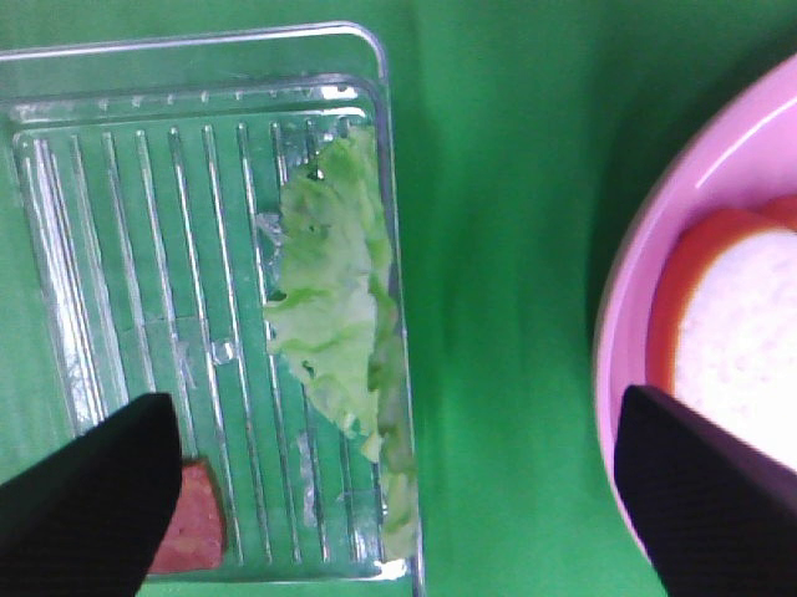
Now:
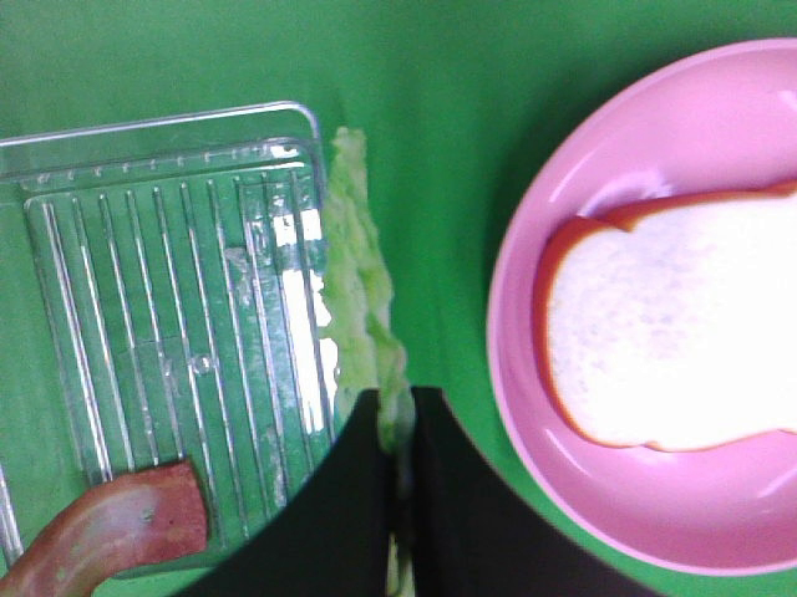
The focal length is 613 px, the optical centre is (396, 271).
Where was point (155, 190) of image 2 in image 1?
[172, 132]
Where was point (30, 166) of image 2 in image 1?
[21, 90]
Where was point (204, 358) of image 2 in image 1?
[227, 345]
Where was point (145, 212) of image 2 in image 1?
[159, 159]
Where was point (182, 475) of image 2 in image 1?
[195, 479]
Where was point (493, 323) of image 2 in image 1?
[603, 347]
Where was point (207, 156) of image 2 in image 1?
[239, 93]
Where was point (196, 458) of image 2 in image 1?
[212, 459]
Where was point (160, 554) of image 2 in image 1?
[167, 564]
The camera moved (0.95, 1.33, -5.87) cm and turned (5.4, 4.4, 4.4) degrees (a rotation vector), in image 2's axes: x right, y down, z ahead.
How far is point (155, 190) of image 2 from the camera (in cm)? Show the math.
Match in image 1: (172, 132)
Lens distortion: small
Corrected for the turn = (172, 132) rotated by (-5.4, -4.4, -4.4) degrees = (113, 208)
Parallax in x = 113 - 155 = -42 px
Pixels from centre = 113 - 396 = -283 px
Depth = (focal length × move right - pixels from centre × move ahead) / parallax = (613 × 0.95 - (-283) × (-5.87)) / (-42) = (582.35 - 1661.21) / (-42) = -1078.86 / (-42) = 25.7 cm
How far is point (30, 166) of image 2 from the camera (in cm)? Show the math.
Match in image 1: (21, 90)
Lens distortion: small
Corrected for the turn = (21, 90) rotated by (-5.4, -4.4, -4.4) degrees = (-49, 175)
Parallax in x = -49 - 30 = -79 px
Pixels from centre = -49 - 396 = -445 px
Depth = (focal length × move right - pixels from centre × move ahead) / parallax = (613 × 0.95 - (-445) × (-5.87)) / (-79) = (582.35 - 2612.15) / (-79) = -2029.8 / (-79) = 25.7 cm
